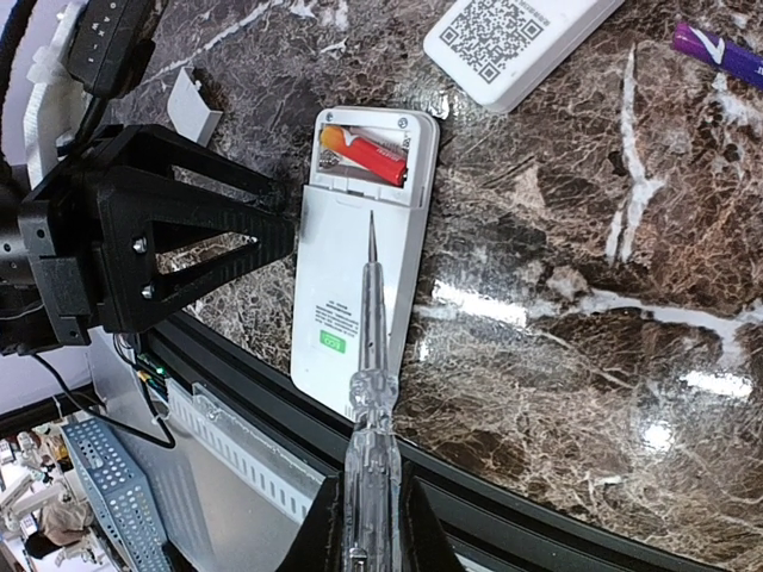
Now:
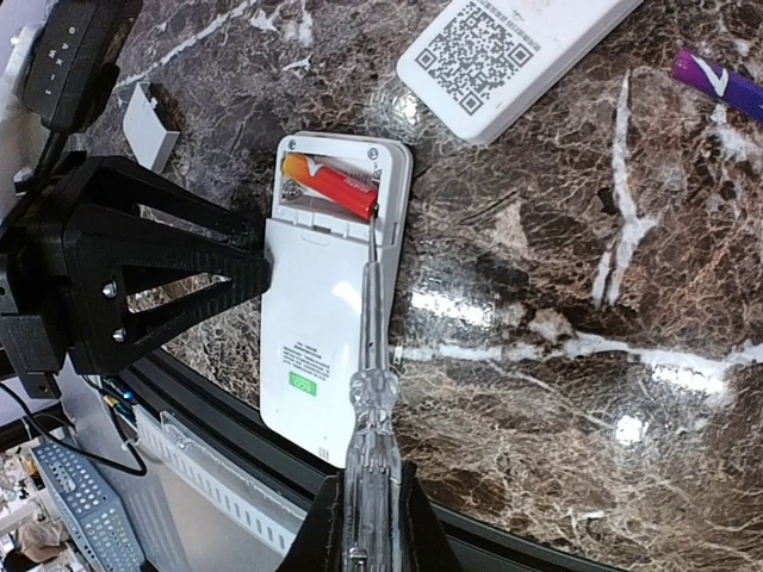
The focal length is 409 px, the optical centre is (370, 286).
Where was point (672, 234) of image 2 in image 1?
[680, 194]
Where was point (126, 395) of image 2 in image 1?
[160, 369]
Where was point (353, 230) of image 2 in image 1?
[384, 193]
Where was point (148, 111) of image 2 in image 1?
[192, 92]
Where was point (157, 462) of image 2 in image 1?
[187, 437]
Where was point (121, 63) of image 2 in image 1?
[162, 47]
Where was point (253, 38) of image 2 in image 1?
[293, 24]
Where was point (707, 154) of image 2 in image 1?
[710, 119]
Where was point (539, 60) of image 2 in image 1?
[548, 33]
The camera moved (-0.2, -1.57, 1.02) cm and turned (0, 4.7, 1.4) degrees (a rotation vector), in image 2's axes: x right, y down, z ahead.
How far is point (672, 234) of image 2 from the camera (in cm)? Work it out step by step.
In image 1: (680, 194)
Lens distortion: too large to triangulate
Depth by eye ~ 9.8 cm
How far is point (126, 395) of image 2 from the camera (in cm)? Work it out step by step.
In image 1: (160, 369)
Lens distortion: too large to triangulate
Depth by eye ~ 32.6 cm
